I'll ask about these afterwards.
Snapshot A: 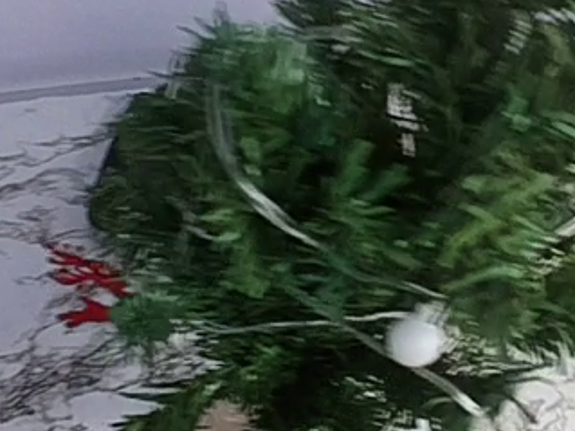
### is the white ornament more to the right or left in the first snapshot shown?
Right

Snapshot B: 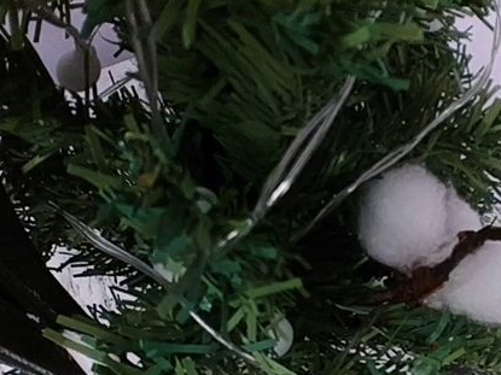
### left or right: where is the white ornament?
Right

